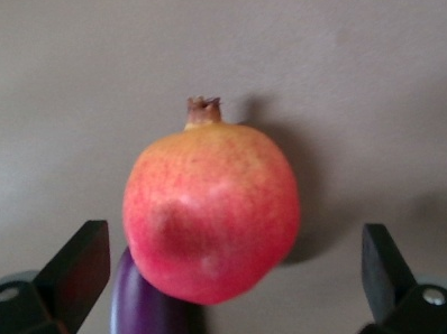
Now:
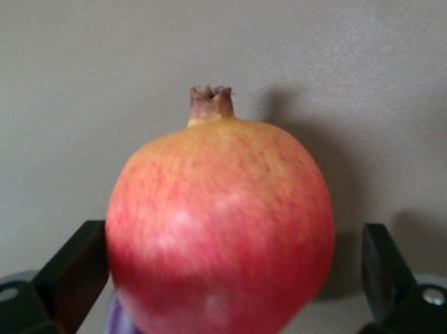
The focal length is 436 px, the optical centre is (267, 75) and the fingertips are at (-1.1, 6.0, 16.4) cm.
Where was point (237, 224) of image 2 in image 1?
[225, 205]
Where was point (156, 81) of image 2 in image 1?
[153, 86]
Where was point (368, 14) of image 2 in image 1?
[330, 40]
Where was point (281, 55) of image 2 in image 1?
[259, 70]
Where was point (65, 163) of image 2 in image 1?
[70, 151]
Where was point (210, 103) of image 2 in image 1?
[203, 111]
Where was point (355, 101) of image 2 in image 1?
[319, 108]
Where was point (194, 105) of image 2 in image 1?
[191, 113]
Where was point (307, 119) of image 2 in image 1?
[279, 121]
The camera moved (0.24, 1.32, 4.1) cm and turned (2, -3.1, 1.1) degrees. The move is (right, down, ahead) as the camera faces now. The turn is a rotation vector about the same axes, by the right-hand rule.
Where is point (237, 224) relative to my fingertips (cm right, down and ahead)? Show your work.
Same point in image 1: (225, 205)
Lens distortion: small
Without the rotation = (225, 205) rotated by (-2, 3.1, -1.1) degrees = (251, 222)
Shift in x = 251 - 237 = 14 px
Pixels from centre = 251 - 267 = -16 px
Depth = (focal length × move right - pixels from centre × move ahead) / shift = (436 × 0.24 - (-16) × 4.1) / 14 = (104.64 - (-65.6)) / 14 = 170.24 / 14 = 12.2 cm
Right of the camera = (x - centre x) × depth / focal length = (237 - 267) × 12.2 / 436 = -0.8 cm
Down from the camera = (y - centre y) × depth / focal length = (224 - 75) × 12.2 / 436 = 4.2 cm
Offset = (right, down, depth) - fingertips = (-0.8, 4.2, 12.2) - (-1.1, 6.0, 16.4) = (0.3, -1.8, -4.2) cm
Would the fingertips close on that exact spot? no
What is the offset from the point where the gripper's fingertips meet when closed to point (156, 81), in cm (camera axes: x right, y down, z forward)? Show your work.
Same point in image 1: (153, 86)
Lens distortion: small
Without the rotation = (153, 86) rotated by (-2, 3.1, -1.1) degrees = (178, 103)
Shift in x = 178 - 156 = 22 px
Pixels from centre = 178 - 267 = -89 px
Depth = (focal length × move right - pixels from centre × move ahead) / shift = (436 × 0.24 - (-89) × 4.1) / 22 = (104.64 - (-364.9)) / 22 = 469.54 / 22 = 21.3 cm
Right of the camera = (x - centre x) × depth / focal length = (156 - 267) × 21.3 / 436 = -5.4 cm
Down from the camera = (y - centre y) × depth / focal length = (81 - 75) × 21.3 / 436 = 0.3 cm
Offset = (right, down, depth) - fingertips = (-5.4, 0.3, 21.3) - (-1.1, 6.0, 16.4) = (-4.3, -5.7, 4.9) cm
Would the fingertips close on that exact spot? no
